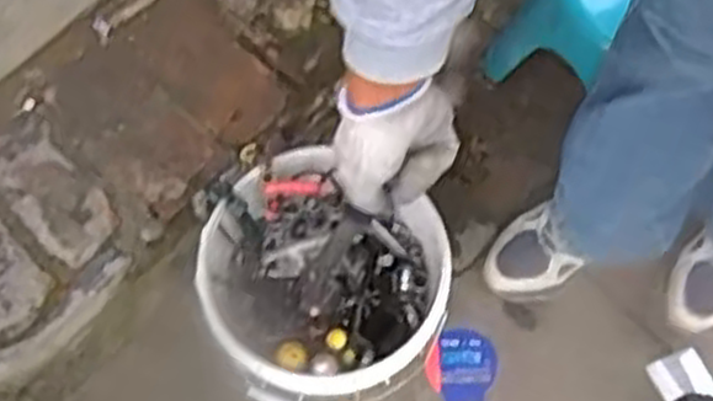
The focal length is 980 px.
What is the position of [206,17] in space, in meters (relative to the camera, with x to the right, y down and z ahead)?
(-0.201, -0.245, 1.320)

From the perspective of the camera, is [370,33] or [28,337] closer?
[370,33]

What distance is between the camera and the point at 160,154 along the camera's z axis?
1249mm

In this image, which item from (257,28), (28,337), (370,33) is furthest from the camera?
(257,28)

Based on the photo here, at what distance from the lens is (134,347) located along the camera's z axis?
4.195ft

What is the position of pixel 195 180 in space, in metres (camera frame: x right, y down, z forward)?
(-0.203, -0.026, 1.247)

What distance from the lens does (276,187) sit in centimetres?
108.0

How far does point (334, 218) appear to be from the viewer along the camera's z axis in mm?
1270

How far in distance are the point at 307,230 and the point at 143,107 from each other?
0.27 m

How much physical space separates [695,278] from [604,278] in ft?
0.46

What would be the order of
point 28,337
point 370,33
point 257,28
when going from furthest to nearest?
point 257,28, point 28,337, point 370,33

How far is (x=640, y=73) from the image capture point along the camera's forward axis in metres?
1.02

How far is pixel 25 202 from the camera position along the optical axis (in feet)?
4.08

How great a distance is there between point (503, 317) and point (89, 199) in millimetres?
552

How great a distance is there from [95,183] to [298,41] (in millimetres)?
321

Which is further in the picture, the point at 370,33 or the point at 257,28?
the point at 257,28

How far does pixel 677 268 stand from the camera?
1.22 m

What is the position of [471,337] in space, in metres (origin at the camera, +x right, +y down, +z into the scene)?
(0.151, 0.181, 1.290)

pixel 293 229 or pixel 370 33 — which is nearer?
pixel 370 33

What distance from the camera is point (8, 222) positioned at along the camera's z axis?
48.63 inches

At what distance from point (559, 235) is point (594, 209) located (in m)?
0.06

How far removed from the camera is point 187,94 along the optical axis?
4.203ft

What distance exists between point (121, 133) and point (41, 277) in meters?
0.20
